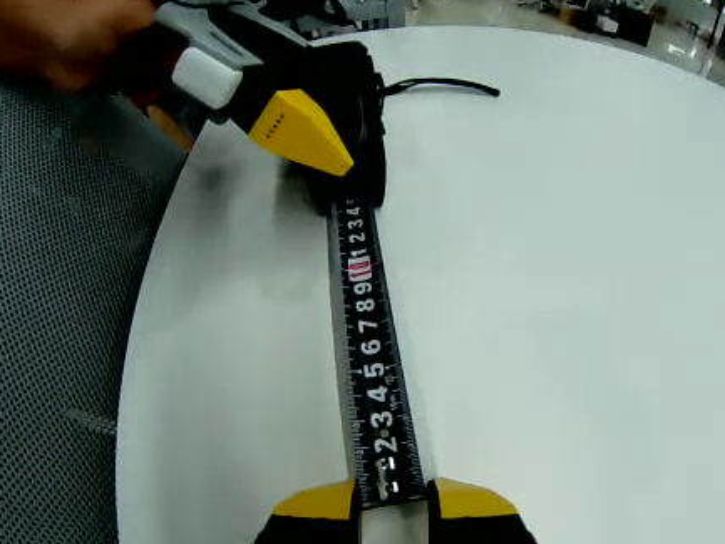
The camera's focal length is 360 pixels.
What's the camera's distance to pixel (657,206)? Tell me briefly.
I'd say 7.4 in.
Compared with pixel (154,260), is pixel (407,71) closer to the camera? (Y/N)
N.
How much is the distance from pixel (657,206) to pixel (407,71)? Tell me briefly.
Somewhere around 10.7 in.
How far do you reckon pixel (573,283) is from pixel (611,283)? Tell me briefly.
Looks like 1.0 in.
